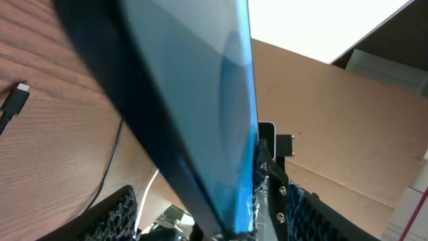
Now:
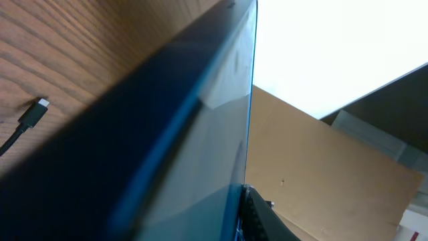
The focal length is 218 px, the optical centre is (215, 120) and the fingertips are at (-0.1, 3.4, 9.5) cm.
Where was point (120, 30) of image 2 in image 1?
out of view
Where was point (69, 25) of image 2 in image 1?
out of view
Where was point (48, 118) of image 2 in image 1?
[35, 104]
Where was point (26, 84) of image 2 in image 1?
out of view
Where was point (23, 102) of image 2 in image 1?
[1, 89]
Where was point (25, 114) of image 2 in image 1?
[5, 102]
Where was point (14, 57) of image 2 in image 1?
out of view
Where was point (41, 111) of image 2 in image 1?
[23, 97]
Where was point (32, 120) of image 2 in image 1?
[15, 107]
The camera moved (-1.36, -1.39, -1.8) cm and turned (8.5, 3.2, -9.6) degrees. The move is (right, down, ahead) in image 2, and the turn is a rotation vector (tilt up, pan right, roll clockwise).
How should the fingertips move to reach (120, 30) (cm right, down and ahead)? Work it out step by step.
Match in image 1: out of view, so can't triangulate
Depth by eye: about 24.3 cm
Right of the camera = (x - centre x) * depth / focal length = (120 - 215) * 24.3 / 218 = -10.6 cm
Down from the camera = (y - centre y) * depth / focal length = (30 - 120) * 24.3 / 218 = -10.0 cm
From the fingertips = (right, down, depth) - fingertips = (-10.6, -10.0, 24.3) - (-0.1, 3.4, 9.5) = (-10.5, -13.4, 14.8) cm
Is that point where the fingertips would close? no
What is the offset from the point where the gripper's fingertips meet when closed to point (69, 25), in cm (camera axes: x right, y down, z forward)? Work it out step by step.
Match in image 1: out of view, so can't triangulate
Depth by eye: about 19.2 cm
Right of the camera: about -13.0 cm
Down from the camera: about -8.5 cm
From the fingertips = (right, down, depth) - fingertips = (-13.0, -8.5, 19.2) - (-0.1, 3.4, 9.5) = (-12.9, -11.9, 9.7) cm
Is that point where the fingertips would close? no
